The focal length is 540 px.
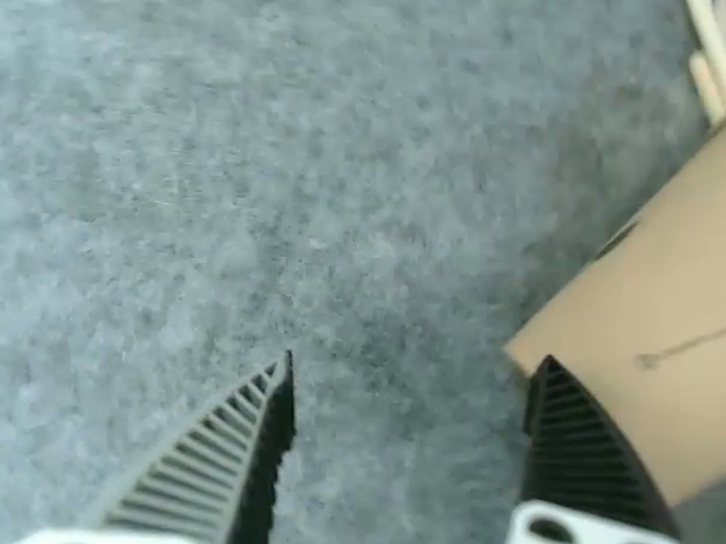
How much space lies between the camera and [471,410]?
0.184m

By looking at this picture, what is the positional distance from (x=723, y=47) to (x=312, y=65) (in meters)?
0.143

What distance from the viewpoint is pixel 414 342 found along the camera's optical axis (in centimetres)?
18.4

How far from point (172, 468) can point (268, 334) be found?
0.097m

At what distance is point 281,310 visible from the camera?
185 millimetres

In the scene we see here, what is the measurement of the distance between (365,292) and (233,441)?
9.6 cm

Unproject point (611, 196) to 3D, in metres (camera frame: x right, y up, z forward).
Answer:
(0.085, 0.026, 0.191)

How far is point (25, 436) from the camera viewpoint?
178mm

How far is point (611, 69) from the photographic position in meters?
0.193

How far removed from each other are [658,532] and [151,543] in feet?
0.222

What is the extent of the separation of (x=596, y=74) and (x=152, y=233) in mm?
164

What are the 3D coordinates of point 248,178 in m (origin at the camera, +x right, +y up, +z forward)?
(-0.040, 0.033, 0.189)

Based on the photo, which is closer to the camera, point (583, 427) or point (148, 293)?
point (583, 427)

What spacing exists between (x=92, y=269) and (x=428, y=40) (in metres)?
0.141

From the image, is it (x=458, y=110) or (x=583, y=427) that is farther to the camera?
(x=458, y=110)

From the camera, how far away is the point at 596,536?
0.072 metres

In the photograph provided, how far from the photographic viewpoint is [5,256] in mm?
185

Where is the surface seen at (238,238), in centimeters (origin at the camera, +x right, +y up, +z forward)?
(-4.3, 1.2, 18.7)

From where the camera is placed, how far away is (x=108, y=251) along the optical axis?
0.186 meters

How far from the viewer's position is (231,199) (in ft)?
0.617

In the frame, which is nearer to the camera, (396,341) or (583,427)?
(583,427)
